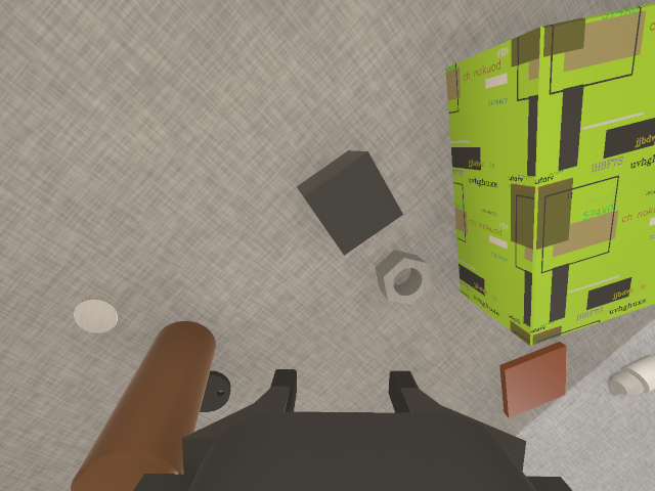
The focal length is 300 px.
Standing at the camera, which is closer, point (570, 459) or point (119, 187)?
point (119, 187)

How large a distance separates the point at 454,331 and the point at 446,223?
0.252ft

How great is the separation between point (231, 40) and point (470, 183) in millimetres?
126

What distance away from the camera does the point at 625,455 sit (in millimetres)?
287

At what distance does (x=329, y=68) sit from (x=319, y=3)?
24 mm

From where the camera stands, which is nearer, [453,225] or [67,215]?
[67,215]

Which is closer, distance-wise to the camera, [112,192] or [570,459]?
[112,192]

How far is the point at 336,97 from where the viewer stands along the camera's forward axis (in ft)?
0.453

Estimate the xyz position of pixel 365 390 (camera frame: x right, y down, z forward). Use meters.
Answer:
(0.026, 0.097, 0.198)

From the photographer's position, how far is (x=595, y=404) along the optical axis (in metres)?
0.252

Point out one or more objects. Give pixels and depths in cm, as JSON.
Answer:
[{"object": "nut", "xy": [411, 282], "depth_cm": 17.1}, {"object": "plug", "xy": [636, 377], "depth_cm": 22.8}, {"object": "block", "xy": [350, 199], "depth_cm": 12.2}, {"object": "cylinder", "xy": [153, 412], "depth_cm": 10.4}, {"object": "coin", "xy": [96, 315], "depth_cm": 14.7}, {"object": "tile", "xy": [533, 378], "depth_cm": 21.9}]

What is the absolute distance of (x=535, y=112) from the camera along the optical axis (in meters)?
0.102

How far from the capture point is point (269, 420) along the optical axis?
7.3 cm

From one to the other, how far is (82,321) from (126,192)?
0.070m

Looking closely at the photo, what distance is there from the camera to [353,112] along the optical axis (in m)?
0.141

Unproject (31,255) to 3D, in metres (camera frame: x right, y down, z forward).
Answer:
(-0.135, 0.004, 0.134)

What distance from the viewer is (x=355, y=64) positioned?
0.135 metres

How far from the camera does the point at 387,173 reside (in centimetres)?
15.4
